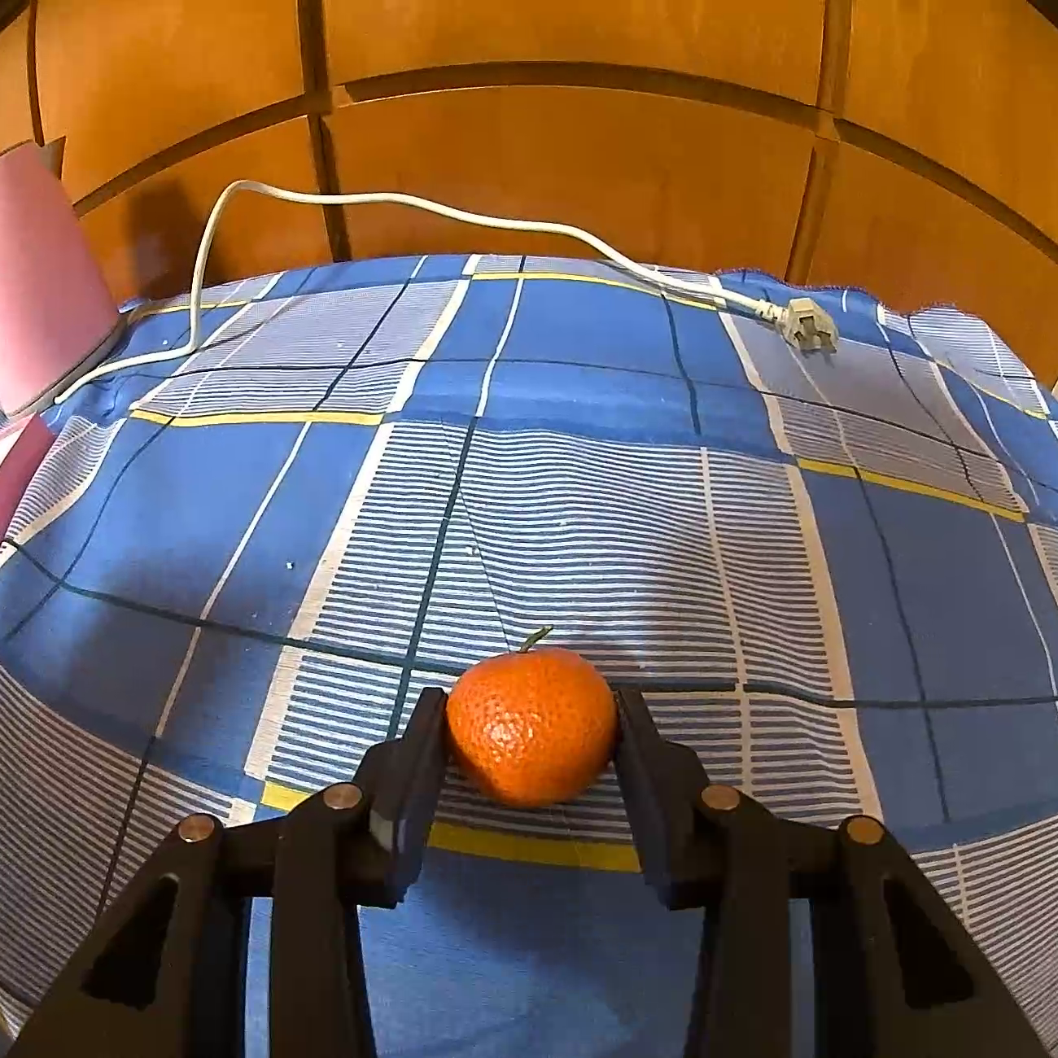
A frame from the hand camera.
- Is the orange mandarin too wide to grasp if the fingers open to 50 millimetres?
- no
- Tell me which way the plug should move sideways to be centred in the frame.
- left
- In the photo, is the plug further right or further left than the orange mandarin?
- right
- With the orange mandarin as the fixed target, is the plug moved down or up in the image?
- down
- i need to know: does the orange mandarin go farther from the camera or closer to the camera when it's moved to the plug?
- farther
